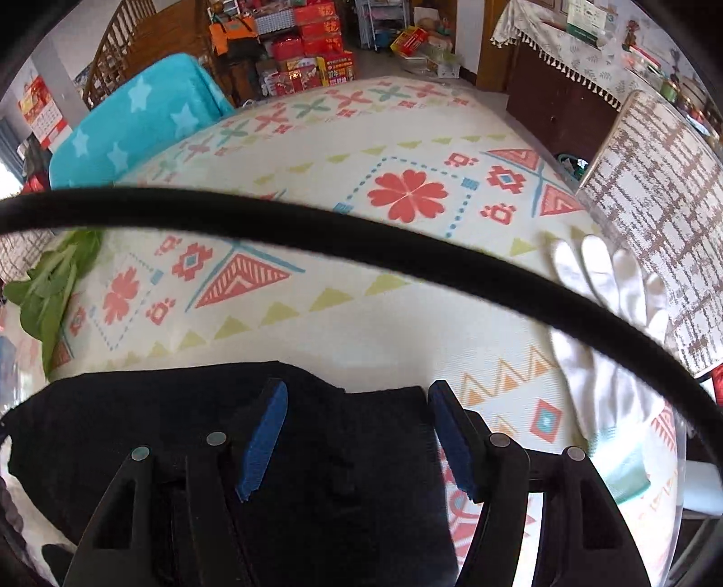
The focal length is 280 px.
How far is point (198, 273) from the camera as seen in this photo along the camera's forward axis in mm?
168

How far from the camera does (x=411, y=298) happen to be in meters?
0.146

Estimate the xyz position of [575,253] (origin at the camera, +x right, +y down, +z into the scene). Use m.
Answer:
(0.151, -0.040, 0.146)

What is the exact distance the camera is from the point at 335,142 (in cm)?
20.8

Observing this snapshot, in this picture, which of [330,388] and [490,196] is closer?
[330,388]

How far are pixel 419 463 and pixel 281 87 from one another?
99.76 inches

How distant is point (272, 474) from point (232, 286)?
4.41 inches

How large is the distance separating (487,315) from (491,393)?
0.137 feet

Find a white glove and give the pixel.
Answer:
(608, 390)

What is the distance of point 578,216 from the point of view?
15.9cm

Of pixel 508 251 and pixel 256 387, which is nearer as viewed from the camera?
pixel 256 387

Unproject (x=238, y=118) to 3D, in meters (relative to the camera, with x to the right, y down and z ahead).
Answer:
(-0.148, -0.240, 0.260)

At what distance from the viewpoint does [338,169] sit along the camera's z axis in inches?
7.58

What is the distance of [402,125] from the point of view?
213 millimetres

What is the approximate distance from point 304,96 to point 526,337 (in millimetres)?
347

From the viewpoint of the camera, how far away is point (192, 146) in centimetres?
24.9

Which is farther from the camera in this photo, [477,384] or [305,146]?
[305,146]

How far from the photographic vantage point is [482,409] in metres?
0.120
